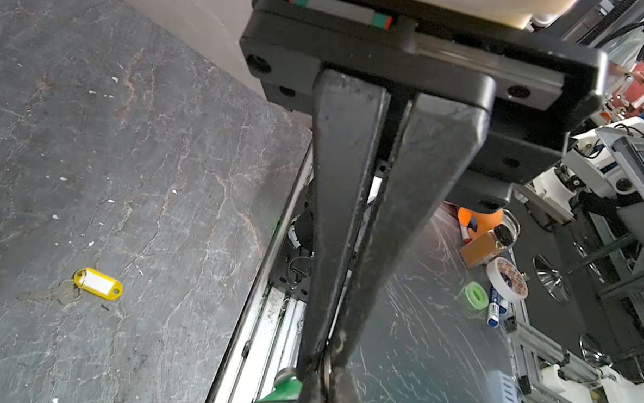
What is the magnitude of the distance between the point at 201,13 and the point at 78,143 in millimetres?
384

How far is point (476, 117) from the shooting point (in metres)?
0.089

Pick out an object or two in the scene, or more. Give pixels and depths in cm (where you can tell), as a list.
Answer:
- oblong green plastic tag (282, 391)
- yellow plastic tag (97, 284): 40.0 cm

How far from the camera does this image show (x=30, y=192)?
16.42 inches

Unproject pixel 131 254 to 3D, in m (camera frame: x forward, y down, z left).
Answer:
(0.439, 0.057, 0.225)

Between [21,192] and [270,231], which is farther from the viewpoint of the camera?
[270,231]

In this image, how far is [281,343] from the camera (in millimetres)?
478

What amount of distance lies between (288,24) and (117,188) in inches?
17.80

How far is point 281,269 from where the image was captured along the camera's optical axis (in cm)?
53.3

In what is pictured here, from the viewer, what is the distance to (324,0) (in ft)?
0.332

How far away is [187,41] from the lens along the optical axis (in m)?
0.768

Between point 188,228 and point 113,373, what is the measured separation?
0.588 ft

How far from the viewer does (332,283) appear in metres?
0.098

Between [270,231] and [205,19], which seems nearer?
[270,231]

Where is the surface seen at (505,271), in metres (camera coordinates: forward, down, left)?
(0.786, 0.139, -0.397)

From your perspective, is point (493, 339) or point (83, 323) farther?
point (493, 339)

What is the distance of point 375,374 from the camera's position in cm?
52.1

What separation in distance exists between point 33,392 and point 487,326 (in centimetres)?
69.1
